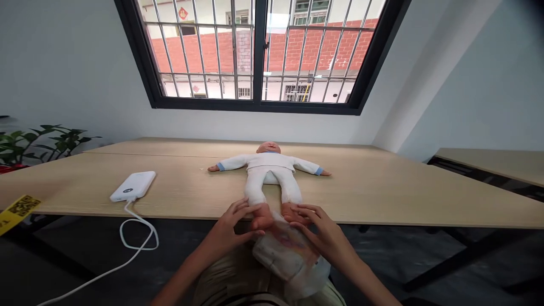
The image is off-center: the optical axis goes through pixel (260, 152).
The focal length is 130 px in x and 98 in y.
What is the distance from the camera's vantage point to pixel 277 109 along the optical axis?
936 mm

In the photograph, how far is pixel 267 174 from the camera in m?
0.442

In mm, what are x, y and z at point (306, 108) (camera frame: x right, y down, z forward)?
(329, -417, 959)

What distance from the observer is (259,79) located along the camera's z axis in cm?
83.9

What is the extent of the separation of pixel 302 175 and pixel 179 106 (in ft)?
3.181

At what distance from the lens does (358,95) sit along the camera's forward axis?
883mm

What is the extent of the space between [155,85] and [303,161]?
1097 millimetres

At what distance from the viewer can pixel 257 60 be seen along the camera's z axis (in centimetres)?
78.0

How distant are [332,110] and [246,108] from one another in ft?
2.003

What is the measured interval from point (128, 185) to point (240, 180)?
337 millimetres

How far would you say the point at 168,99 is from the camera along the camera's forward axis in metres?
0.888

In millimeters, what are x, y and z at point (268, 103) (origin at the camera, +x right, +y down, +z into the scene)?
(59, -451, 945)

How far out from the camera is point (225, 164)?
21.23 inches

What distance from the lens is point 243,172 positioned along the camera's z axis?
564 millimetres

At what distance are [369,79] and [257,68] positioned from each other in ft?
2.272

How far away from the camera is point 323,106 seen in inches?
37.56

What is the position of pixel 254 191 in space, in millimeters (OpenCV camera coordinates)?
(-15, 141, 361)

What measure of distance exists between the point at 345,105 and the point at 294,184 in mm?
924
